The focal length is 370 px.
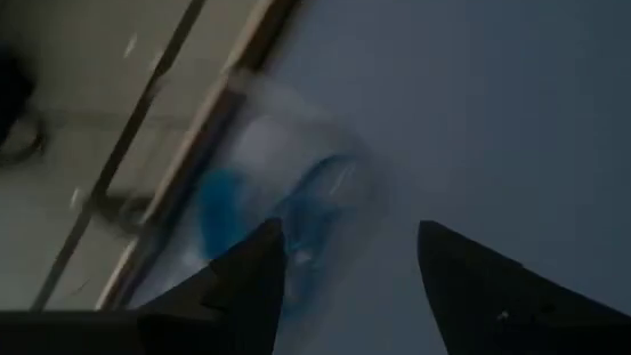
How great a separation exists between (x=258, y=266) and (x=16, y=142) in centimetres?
235.6

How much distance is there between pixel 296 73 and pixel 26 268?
6.697ft

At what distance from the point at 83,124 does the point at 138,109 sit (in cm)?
34.0

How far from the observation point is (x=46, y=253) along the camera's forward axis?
5.657 feet

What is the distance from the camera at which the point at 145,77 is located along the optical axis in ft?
5.19

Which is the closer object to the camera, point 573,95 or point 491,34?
point 573,95

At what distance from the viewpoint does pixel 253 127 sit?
0.35 metres

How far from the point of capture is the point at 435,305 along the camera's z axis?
94mm

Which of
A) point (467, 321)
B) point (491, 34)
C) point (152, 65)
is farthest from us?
point (152, 65)

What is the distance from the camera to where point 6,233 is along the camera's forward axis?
1847mm

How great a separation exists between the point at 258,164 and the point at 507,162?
0.676 ft

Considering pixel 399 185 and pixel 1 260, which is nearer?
pixel 399 185

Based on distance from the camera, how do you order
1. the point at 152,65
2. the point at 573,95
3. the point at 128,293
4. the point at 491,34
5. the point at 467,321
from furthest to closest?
the point at 152,65
the point at 128,293
the point at 491,34
the point at 573,95
the point at 467,321

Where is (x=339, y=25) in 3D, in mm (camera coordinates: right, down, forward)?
(21, -135, 326)

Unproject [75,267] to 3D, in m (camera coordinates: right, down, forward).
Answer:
(-1.059, 0.398, 1.640)

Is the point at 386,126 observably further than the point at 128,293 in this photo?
No

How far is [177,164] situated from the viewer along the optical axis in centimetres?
36.5

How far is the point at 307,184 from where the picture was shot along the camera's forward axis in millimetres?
320

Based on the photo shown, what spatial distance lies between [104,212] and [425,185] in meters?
0.30

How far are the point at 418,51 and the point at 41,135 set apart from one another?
2074 millimetres

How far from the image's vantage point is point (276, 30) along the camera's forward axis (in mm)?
348

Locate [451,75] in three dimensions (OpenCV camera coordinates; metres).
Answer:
(0.106, -0.079, 0.286)

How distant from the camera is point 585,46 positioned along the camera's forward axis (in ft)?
0.83
